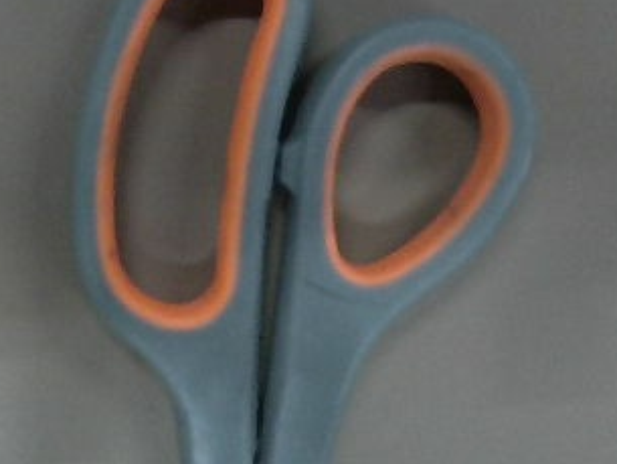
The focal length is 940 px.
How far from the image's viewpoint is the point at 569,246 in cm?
18.4

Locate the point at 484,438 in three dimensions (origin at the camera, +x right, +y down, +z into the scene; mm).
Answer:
(33, 40, 185)

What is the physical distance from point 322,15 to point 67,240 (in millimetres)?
60

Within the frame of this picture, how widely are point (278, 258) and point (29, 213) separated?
0.147 feet

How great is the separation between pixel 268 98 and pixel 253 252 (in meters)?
0.03

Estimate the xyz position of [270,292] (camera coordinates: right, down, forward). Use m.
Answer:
(-0.007, 0.011, 0.170)

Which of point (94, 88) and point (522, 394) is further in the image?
point (522, 394)

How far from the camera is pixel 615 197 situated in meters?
0.18

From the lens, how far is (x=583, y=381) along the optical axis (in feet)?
0.62

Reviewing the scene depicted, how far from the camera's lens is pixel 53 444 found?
0.17 m

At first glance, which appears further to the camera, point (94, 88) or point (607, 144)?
point (607, 144)

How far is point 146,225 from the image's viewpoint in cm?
16.5

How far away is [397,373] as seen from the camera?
0.18 metres

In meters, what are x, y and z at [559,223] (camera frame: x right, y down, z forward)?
(0.047, -0.001, 0.183)

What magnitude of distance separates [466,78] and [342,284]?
42 mm

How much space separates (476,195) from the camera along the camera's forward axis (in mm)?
169

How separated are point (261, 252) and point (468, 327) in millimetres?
44

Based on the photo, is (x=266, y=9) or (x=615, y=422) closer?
(x=266, y=9)

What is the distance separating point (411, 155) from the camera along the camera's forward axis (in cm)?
17.5

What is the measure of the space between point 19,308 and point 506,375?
92 millimetres

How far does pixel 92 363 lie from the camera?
0.543ft
